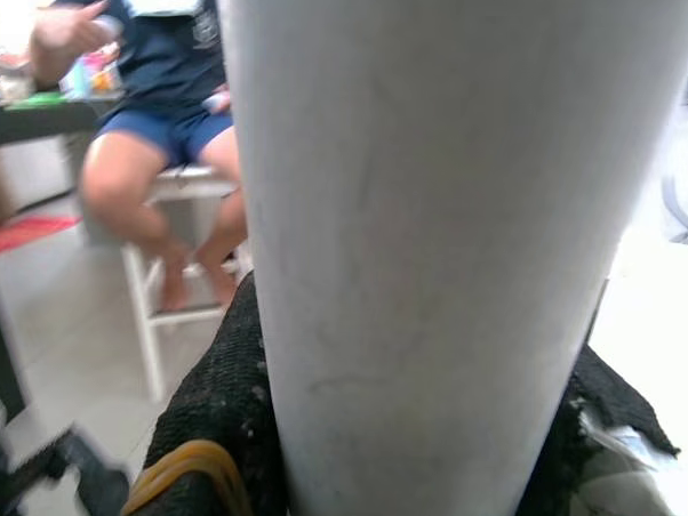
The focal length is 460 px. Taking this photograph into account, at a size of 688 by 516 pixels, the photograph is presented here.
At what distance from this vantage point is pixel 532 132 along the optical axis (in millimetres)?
43

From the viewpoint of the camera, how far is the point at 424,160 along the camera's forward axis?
4.6 cm

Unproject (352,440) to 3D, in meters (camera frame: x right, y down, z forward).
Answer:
(0.001, 0.022, 0.055)

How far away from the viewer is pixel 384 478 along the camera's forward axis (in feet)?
0.183

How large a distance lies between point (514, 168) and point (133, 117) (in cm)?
114.1

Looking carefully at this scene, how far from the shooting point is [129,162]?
3.234 feet

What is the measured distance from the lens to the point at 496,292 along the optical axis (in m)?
0.052

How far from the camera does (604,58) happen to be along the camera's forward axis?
0.041 m

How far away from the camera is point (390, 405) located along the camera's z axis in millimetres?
56

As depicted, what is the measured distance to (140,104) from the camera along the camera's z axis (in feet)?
3.459

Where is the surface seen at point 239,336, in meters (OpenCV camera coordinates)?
(-0.015, 0.011, 0.068)

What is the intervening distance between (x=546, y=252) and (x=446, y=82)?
2.2 centimetres

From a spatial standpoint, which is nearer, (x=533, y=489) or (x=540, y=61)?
(x=540, y=61)

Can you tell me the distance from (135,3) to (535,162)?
1134 mm

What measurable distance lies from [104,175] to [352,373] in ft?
3.479

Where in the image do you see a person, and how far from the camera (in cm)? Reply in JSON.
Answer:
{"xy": [161, 106], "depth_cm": 106.1}
